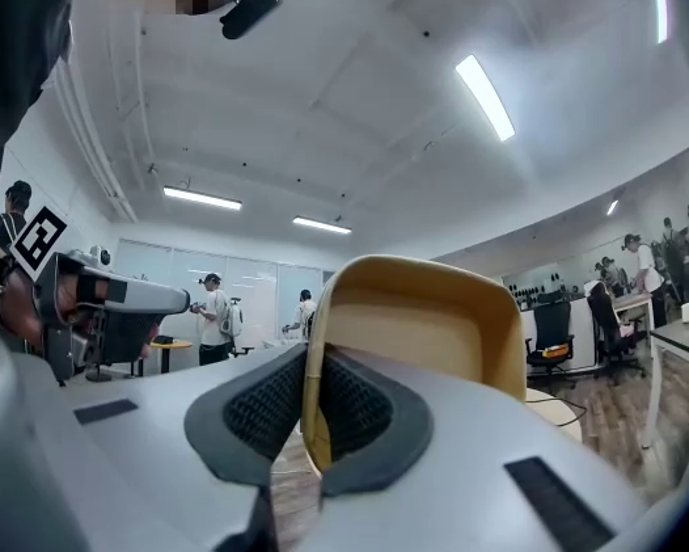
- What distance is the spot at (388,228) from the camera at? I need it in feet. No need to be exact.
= 15
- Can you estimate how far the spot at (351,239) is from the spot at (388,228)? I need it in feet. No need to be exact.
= 4
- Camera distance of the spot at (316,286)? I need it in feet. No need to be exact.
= 16
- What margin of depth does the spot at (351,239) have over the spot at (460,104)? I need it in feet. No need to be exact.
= 12
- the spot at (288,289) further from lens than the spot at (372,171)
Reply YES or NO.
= YES
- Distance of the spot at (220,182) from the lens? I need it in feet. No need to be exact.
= 10
